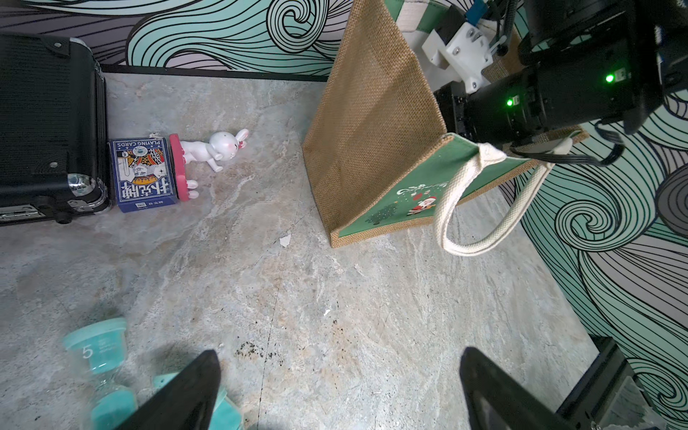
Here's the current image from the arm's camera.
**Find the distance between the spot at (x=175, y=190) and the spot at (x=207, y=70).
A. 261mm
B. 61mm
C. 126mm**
A

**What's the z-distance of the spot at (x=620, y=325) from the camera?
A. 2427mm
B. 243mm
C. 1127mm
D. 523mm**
D

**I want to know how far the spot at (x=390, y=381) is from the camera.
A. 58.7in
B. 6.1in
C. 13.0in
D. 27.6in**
C

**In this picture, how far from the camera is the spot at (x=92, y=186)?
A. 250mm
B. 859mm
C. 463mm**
A

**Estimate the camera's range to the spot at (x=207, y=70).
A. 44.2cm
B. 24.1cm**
A

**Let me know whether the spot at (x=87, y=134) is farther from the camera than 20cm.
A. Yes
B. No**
A

